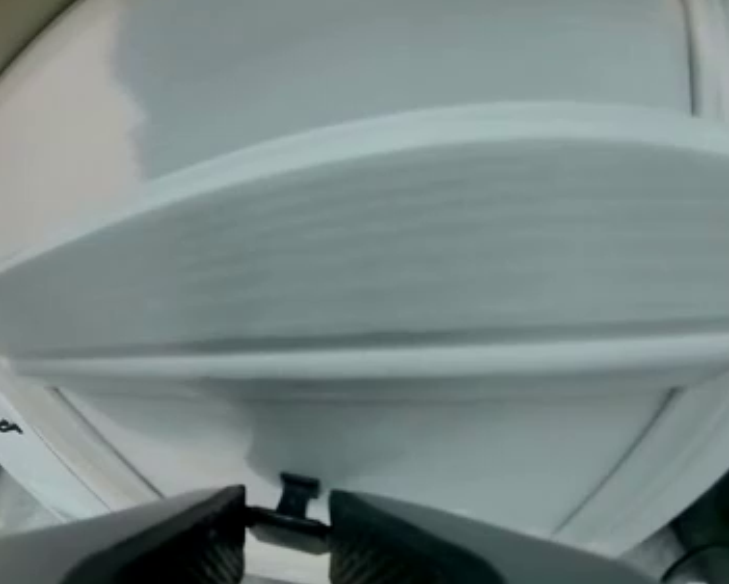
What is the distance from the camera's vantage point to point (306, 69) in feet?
0.271

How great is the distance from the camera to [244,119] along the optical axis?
89 mm

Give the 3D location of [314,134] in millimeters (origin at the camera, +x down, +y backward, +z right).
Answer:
(-46, -88, -13)

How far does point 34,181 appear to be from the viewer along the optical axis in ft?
0.312

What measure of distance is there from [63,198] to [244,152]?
0.303 ft

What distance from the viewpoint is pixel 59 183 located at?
96mm

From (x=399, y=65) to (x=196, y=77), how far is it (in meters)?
0.061

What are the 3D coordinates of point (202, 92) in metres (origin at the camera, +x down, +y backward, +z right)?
(-0.065, -0.085, -0.048)

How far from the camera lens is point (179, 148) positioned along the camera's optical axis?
0.303ft

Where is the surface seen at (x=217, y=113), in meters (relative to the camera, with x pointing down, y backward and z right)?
(-0.058, -0.088, -0.044)

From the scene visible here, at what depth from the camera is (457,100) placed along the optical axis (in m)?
0.084

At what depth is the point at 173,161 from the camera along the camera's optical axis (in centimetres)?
9.4

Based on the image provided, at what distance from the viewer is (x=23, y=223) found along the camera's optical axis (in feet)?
0.341

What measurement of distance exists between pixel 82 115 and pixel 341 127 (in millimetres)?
100

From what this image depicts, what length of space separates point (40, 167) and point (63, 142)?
2.1 cm

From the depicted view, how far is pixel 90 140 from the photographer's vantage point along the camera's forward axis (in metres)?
0.090
